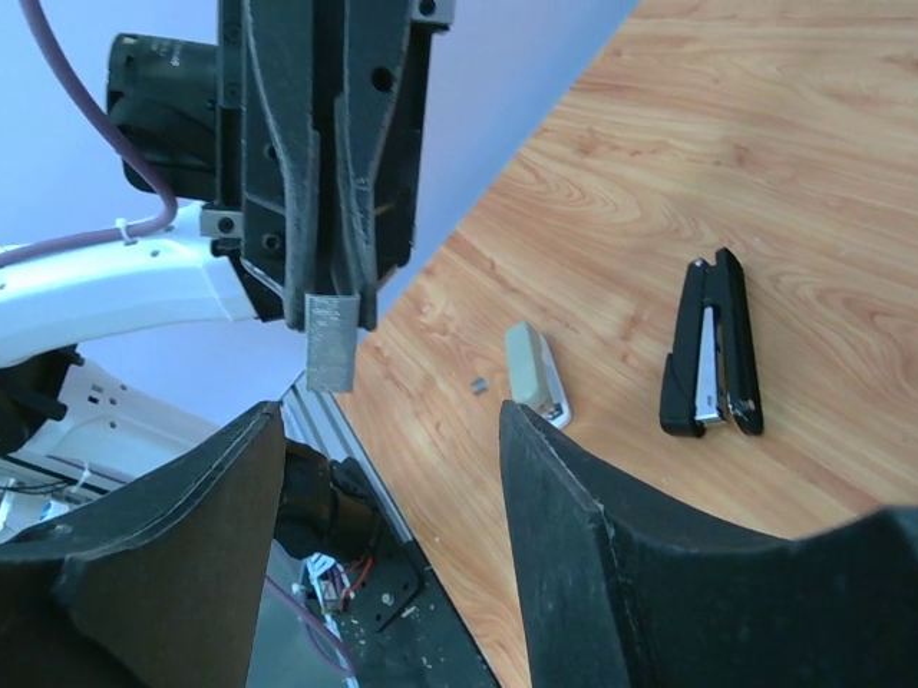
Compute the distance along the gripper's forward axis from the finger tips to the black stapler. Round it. 18 centimeters
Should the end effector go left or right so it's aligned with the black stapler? right
